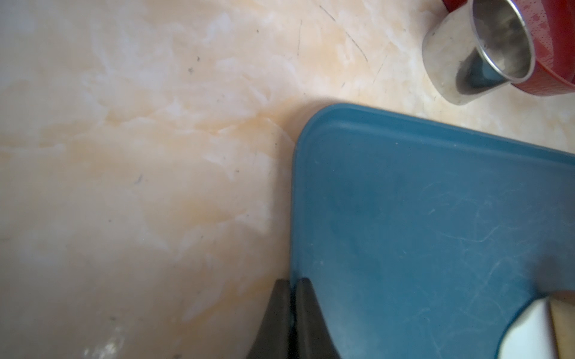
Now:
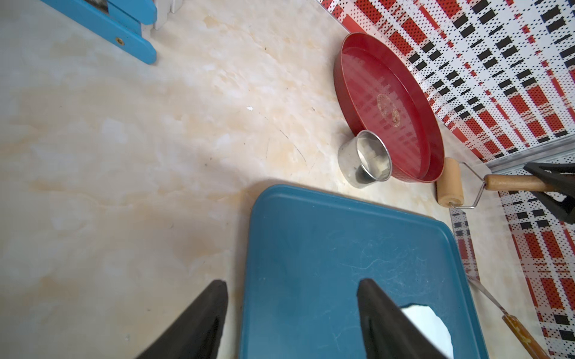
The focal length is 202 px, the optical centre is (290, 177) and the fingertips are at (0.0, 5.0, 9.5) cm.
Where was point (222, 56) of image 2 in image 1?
out of view
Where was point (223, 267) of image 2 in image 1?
[237, 244]
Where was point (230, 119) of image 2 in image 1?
out of view
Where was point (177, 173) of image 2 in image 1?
[140, 85]
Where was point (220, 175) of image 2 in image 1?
[219, 88]
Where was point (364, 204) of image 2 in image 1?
[480, 138]
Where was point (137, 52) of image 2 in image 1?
out of view
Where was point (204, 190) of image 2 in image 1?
[192, 115]
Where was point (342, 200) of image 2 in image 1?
[445, 132]
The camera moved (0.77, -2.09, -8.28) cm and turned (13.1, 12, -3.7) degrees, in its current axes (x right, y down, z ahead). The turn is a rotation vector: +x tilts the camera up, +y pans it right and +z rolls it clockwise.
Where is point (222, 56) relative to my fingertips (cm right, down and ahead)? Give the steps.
In image 1: out of view, so can't triangulate
Estimated depth ≈ 23.0 cm
Right of the camera ≈ -7.9 cm
Down from the camera ≈ -13.0 cm
From the fingertips = (right, down, depth) − fingertips = (-7.9, -13.0, 23.0) − (0.0, 5.0, 9.5) = (-7.9, -18.0, 13.5) cm
If I closed now, would that point be between the fingertips? no
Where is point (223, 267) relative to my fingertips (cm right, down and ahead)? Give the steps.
In image 1: (237, 244)
Lens distortion: small
Corrected for the turn = (237, 244) rotated by (-13.1, -12, 3.7) degrees = (172, 304)
Disparity in x = 172 − 223 = -51 px
Pixels from centre = 172 − 290 = -118 px
Depth = (focal length × move right − pixels from centre × move ahead) / disparity = (202 × 0.77 − (-118) × (-8.28)) / (-51) = (155.54 − 977.04) / (-51) = -821.5 / (-51) = 16.1 cm
Right of the camera ≈ -5.3 cm
Down from the camera ≈ 6.8 cm
From the fingertips = (right, down, depth) − fingertips = (-5.3, 6.8, 16.1) − (0.0, 5.0, 9.5) = (-5.3, 1.8, 6.6) cm
If I closed now, would that point be between the fingertips? no
